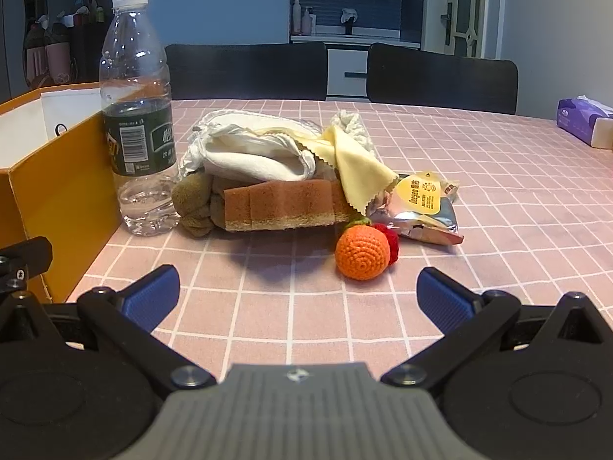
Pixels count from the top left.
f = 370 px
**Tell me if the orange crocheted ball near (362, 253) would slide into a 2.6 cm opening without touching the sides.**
No

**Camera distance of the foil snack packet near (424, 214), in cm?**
About 32.6 cm.

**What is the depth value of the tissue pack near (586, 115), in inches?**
It's roughly 24.7 in from the lens.

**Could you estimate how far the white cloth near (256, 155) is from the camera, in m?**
0.306 m or so.

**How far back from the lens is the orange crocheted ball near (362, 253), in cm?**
Approximately 26.2 cm.

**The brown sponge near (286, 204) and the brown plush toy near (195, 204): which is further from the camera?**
The brown plush toy.

